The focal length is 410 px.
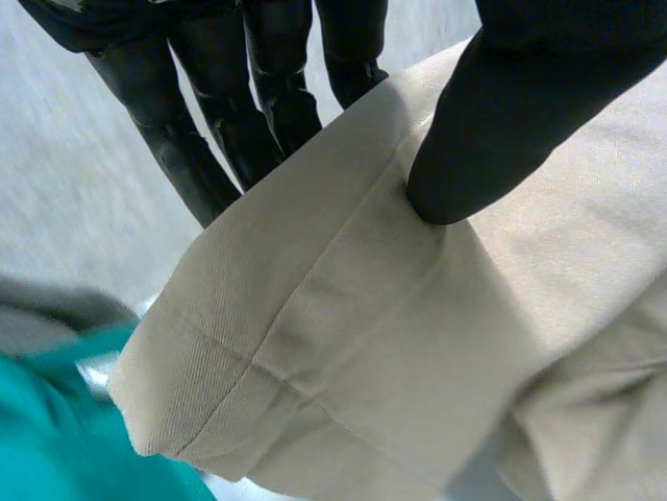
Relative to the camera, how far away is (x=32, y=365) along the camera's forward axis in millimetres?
311

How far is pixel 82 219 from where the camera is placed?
1.988 feet

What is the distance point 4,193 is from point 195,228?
0.260 metres

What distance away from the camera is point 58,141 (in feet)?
1.875

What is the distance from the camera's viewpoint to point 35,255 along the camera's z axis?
58.3 cm

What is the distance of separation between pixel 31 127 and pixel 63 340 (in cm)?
39.2

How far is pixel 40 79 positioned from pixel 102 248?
0.802 feet

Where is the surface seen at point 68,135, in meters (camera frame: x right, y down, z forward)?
(-0.378, -0.169, 0.576)

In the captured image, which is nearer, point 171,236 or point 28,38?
point 28,38

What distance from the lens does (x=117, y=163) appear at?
0.616 m

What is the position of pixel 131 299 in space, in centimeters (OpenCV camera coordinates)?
(-33.0, 7.3, 66.4)

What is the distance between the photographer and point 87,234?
2.008 feet

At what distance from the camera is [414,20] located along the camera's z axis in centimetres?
85.4

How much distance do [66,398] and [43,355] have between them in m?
0.039

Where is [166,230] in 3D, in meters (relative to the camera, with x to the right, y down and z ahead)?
(-0.277, -0.039, 0.672)

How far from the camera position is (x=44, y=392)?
0.309m

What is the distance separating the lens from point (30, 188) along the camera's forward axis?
1.854ft

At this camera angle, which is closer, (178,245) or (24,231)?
(24,231)

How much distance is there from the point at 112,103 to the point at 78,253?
0.227 meters

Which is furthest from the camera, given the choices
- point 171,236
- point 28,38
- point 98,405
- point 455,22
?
point 455,22

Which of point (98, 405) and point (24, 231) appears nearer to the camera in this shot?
point (98, 405)

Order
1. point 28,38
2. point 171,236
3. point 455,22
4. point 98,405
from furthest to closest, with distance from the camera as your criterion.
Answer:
point 455,22 > point 171,236 > point 28,38 > point 98,405

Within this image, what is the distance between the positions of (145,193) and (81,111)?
141mm
